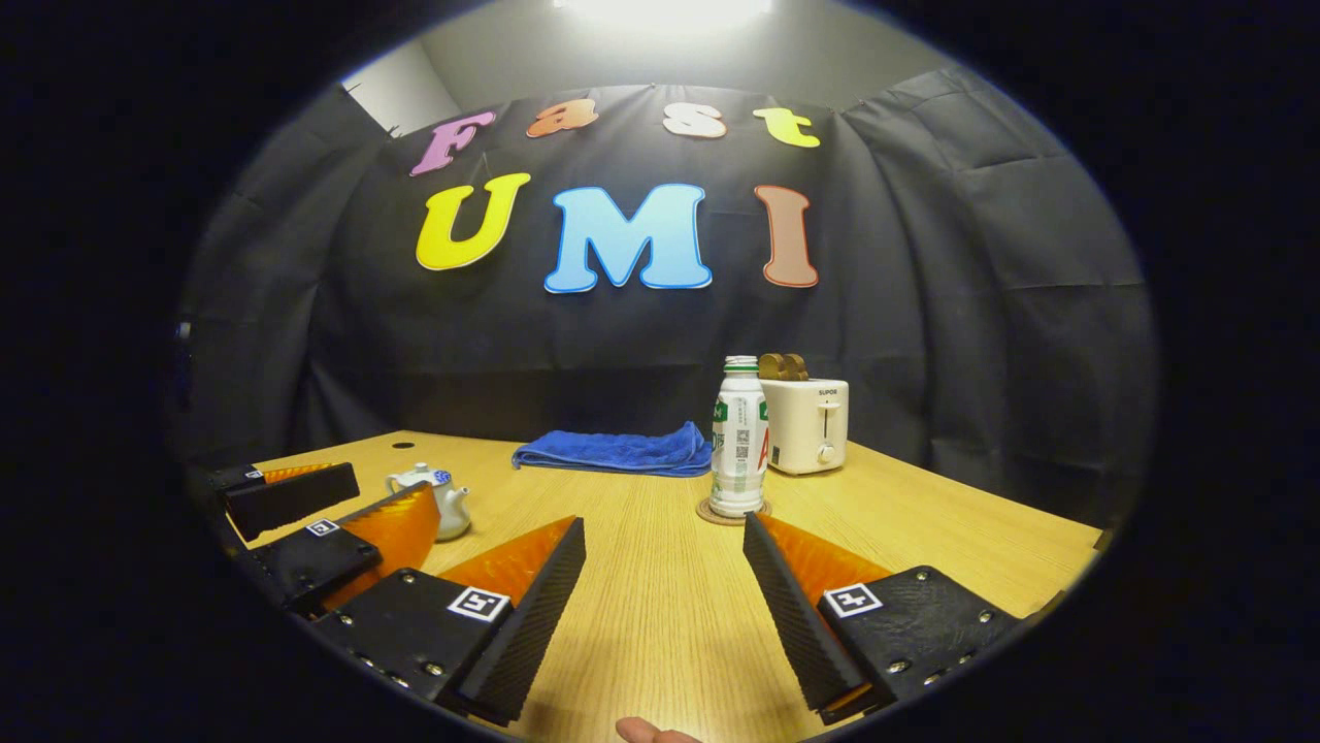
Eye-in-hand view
1. does moving the blue towel at pixel (671, 455) to the teapot mean bringing it closer to the camera or farther from the camera?
closer
2. Horizontal position check: is the coaster at pixel (707, 514) right or left of the teapot in the image?
right
3. Please say whether the blue towel at pixel (671, 455) appears left or right of the teapot in the photo.
right
4. Which way, closer to the camera or farther from it, must the coaster at pixel (707, 514) be carried to arrive at the blue towel at pixel (671, 455)?
farther
5. Which way, left or right, should the bottle be dragged across the image to reach the teapot?
left
6. With the blue towel at pixel (671, 455) as the destination, does the bottle travel closer to the camera or farther from the camera?
farther
